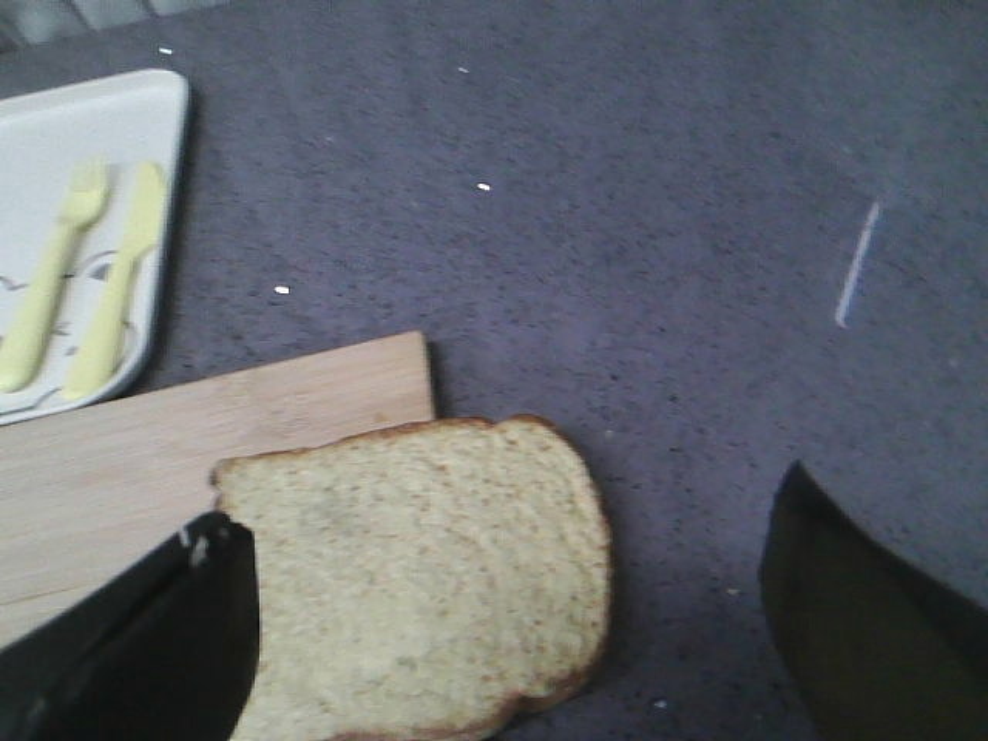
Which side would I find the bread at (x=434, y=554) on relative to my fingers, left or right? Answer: Left
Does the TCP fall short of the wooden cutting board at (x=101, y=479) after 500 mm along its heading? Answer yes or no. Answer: No
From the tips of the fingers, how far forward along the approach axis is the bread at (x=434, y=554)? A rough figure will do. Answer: 13 cm
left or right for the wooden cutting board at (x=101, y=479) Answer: Left
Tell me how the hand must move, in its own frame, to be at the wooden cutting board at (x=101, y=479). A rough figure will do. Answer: Left 17 cm, down 10 cm, forward 19 cm
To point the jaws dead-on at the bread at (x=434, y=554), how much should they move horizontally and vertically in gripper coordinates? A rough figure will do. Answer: Left 2 cm, down 9 cm
